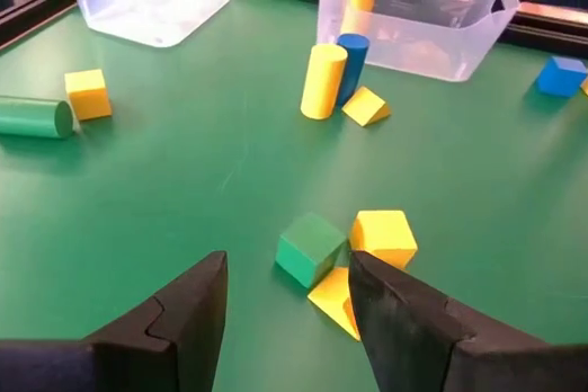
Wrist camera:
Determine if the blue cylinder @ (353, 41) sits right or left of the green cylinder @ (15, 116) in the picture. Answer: right
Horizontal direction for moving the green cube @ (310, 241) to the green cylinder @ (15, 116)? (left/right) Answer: left
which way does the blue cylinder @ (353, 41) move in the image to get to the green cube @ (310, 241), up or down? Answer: down
